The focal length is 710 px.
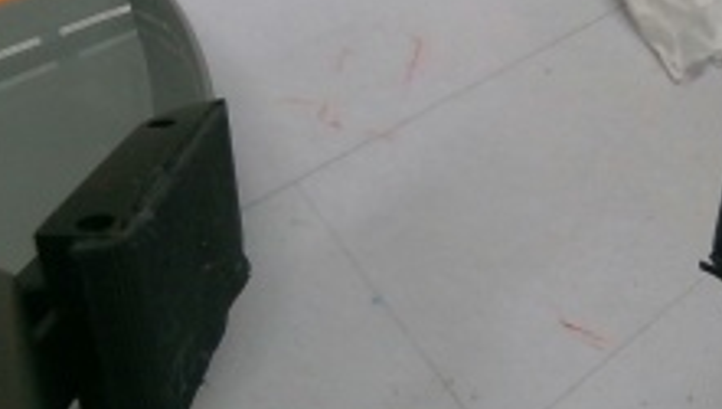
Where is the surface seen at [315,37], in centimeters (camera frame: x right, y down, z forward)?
(-1.4, -5.4, 23.3)

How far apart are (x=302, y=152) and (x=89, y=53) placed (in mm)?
71

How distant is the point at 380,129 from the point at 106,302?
5.81 inches

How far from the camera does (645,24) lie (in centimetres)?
24.3

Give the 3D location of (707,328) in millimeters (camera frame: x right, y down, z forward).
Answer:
(99, 35, 191)

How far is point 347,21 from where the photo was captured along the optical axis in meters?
0.24

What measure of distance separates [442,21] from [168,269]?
0.18 metres

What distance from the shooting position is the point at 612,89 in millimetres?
232

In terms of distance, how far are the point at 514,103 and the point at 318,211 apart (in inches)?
2.92

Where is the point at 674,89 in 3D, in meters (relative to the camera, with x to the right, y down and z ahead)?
(0.108, -0.039, 0.234)

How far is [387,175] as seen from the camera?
210 mm

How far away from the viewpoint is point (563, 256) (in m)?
0.20

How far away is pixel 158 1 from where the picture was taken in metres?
0.23

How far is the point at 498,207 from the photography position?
20.7cm

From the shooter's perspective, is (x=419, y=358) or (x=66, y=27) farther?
(x=66, y=27)

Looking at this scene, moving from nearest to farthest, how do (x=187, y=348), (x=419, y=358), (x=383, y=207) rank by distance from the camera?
(x=187, y=348), (x=419, y=358), (x=383, y=207)

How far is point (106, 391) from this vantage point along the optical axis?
0.08 metres

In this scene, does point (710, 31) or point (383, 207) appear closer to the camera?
point (383, 207)

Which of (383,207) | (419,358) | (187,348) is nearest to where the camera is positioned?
(187,348)

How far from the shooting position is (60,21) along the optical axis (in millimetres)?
228

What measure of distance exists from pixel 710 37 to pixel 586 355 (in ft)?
0.41

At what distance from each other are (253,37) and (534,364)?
133mm

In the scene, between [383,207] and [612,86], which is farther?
[612,86]
